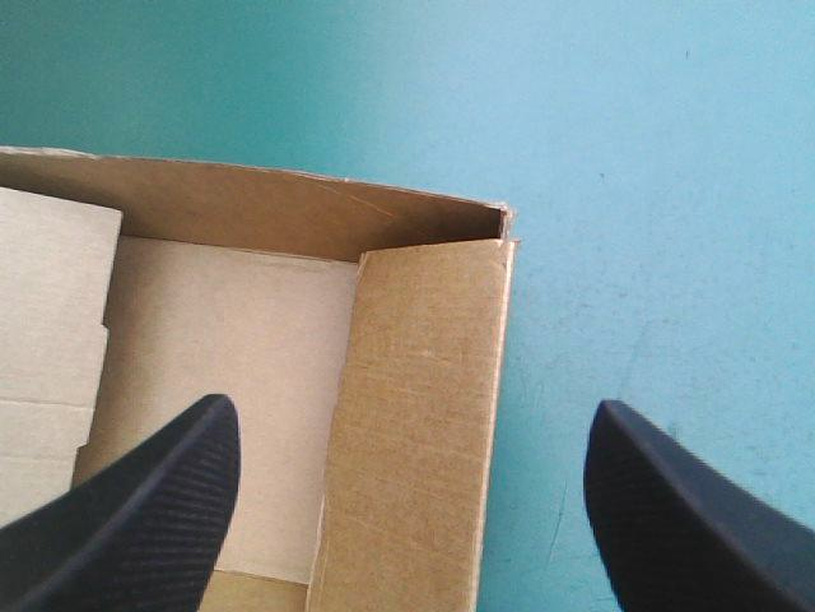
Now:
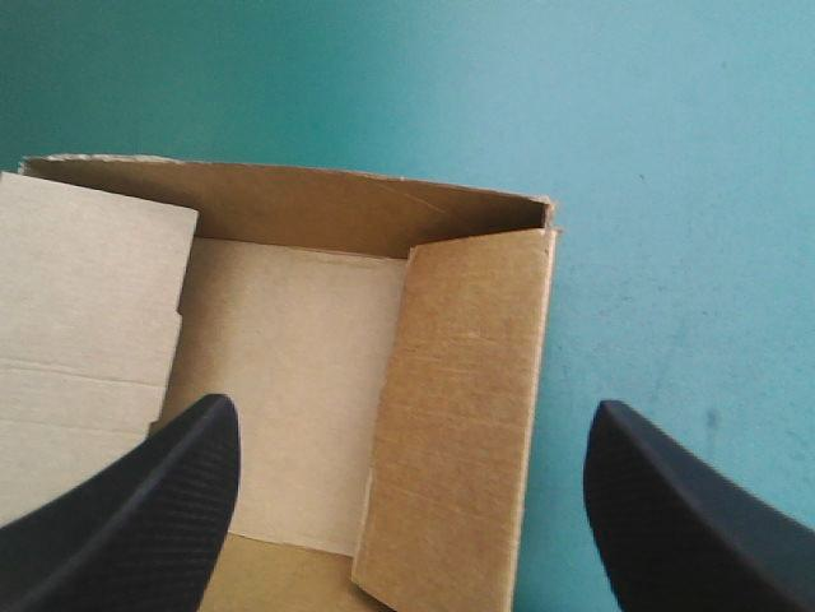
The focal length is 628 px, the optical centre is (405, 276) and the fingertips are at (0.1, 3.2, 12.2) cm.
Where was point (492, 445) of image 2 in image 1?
[449, 475]
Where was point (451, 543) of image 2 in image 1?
[407, 580]
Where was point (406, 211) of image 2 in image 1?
[354, 213]
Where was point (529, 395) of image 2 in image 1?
[487, 423]
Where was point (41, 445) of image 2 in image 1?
out of view
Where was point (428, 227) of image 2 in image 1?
[378, 231]
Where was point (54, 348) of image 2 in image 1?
out of view
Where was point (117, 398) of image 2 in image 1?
[39, 422]
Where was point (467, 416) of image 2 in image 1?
[423, 442]
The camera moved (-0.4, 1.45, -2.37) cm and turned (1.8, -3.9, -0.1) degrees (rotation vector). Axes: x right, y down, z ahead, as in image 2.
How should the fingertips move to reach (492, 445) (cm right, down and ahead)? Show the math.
In image 1: (449, 475)
Lens distortion: small
Corrected for the turn = (449, 475) rotated by (-1.8, 3.9, 0.1) degrees = (493, 499)
Disparity in y = 499 - 445 = 54 px
Pixels from centre = 499 - 276 = 223 px
Depth = (focal length * move down - pixels from centre * move ahead) / disparity = (628 * 1.45 - 223 * (-2.37)) / 54 = (910.6 - (-528.51)) / 54 = 1439.11 / 54 = 26.7 cm
Right of the camera = (x - centre x) * depth / focal length = (492 - 405) * 26.7 / 628 = 3.7 cm
Down from the camera = (y - centre y) * depth / focal length = (445 - 276) * 26.7 / 628 = 7.2 cm
Offset = (right, down, depth) - fingertips = (3.7, 7.2, 26.7) - (0.1, 3.2, 12.2) = (3.6, 4.0, 14.5) cm
Between the fingers? no
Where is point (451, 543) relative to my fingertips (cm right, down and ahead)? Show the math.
In image 1: (407, 580)
Lens distortion: small
Corrected for the turn = (407, 580) rotated by (-1.8, 3.9, 0.1) degrees = (450, 606)
Disparity in y = 606 - 543 = 63 px
Pixels from centre = 606 - 276 = 330 px
Depth = (focal length * move down - pixels from centre * move ahead) / disparity = (628 * 1.45 - 330 * (-2.37)) / 63 = (910.6 - (-782.1)) / 63 = 1692.7 / 63 = 26.9 cm
Right of the camera = (x - centre x) * depth / focal length = (451 - 405) * 26.9 / 628 = 2.0 cm
Down from the camera = (y - centre y) * depth / focal length = (543 - 276) * 26.9 / 628 = 11.4 cm
Offset = (right, down, depth) - fingertips = (2.0, 11.4, 26.9) - (0.1, 3.2, 12.2) = (1.9, 8.2, 14.7) cm
Between the fingers? no
